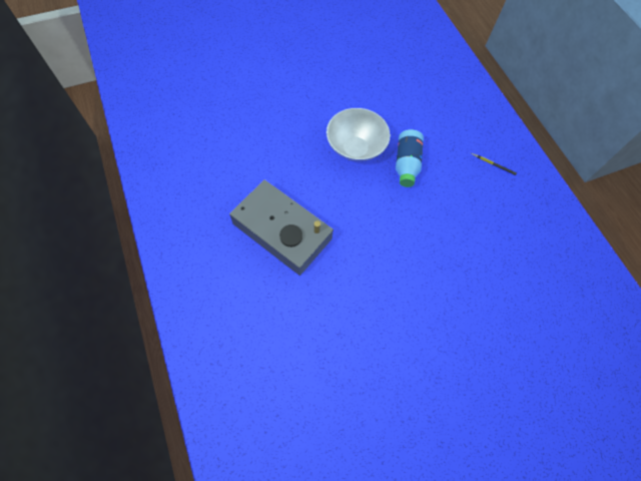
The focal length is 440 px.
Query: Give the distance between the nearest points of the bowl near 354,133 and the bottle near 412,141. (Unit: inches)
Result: 1 inch.
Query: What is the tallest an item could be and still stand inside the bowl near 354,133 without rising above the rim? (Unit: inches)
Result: 2 inches.
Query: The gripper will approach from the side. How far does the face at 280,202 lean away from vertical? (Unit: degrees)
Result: 90 degrees.
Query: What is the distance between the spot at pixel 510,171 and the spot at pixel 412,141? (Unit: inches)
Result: 9 inches.
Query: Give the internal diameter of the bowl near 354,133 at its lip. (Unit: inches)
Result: 5 inches.
